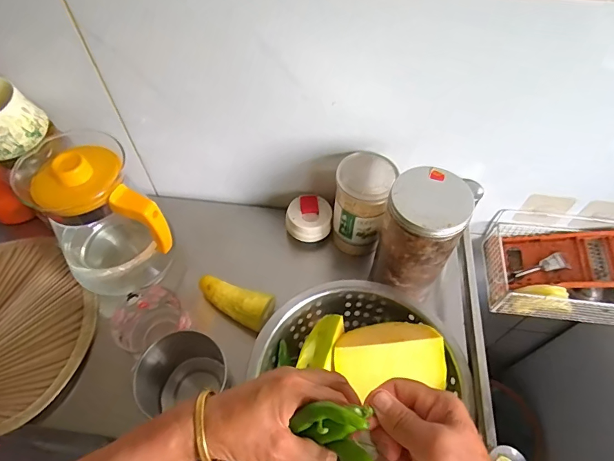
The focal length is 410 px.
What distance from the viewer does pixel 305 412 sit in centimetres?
30.5

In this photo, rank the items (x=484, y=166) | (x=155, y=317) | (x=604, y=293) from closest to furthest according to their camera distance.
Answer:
1. (x=155, y=317)
2. (x=604, y=293)
3. (x=484, y=166)

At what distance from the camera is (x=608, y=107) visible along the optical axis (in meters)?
1.12

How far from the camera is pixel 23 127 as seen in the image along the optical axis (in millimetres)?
526

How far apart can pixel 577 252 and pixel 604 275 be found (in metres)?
0.05

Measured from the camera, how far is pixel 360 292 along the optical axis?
562mm

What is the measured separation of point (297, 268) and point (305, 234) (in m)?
0.08

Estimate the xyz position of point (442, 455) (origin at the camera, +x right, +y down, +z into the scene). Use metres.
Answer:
(0.087, 0.144, 0.261)

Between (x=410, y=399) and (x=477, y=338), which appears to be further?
(x=477, y=338)

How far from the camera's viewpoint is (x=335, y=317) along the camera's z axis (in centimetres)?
52.5

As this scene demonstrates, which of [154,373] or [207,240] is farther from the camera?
[207,240]

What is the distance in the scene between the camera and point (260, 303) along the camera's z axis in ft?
1.83

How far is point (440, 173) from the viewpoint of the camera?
1.643ft

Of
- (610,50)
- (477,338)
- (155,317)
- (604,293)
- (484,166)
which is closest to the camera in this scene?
(477,338)

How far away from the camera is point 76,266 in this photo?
2.006ft

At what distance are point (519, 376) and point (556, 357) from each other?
0.14 metres

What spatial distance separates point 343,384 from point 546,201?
1.578ft

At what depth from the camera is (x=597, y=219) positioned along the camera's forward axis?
645 millimetres

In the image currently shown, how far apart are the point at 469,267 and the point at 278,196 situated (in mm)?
330

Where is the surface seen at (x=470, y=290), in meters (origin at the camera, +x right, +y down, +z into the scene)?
(0.213, 0.078, 0.530)

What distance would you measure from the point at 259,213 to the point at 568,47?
1009 millimetres

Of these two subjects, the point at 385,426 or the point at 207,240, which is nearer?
the point at 385,426

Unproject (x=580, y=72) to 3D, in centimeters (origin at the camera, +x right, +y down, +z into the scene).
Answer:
(76.3, -44.1, 113.2)
